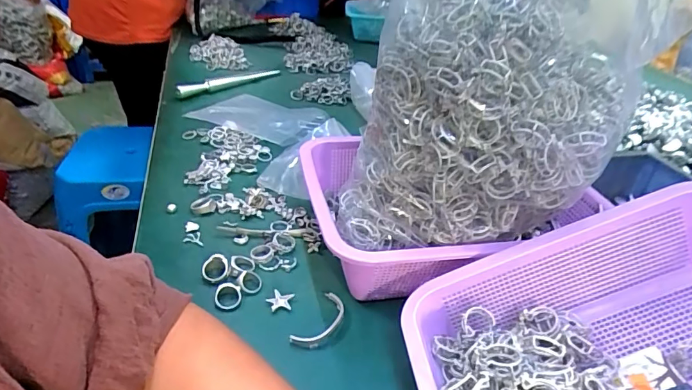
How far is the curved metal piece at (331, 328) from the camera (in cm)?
40.1
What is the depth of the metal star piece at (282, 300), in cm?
42.2
